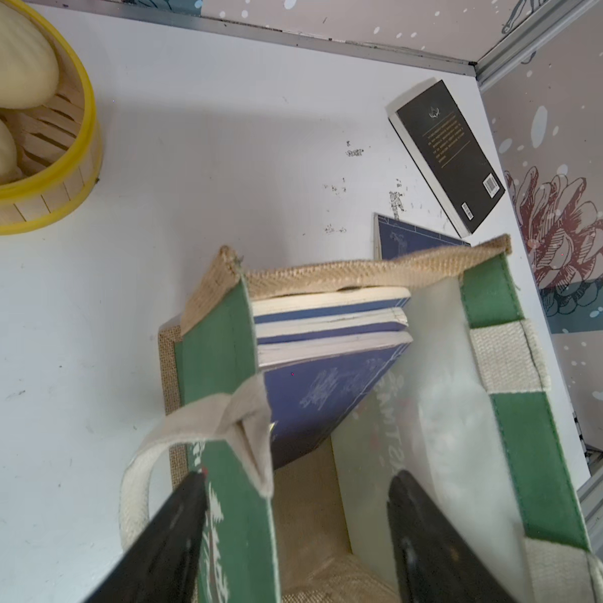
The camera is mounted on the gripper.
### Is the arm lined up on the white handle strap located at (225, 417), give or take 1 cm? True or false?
false

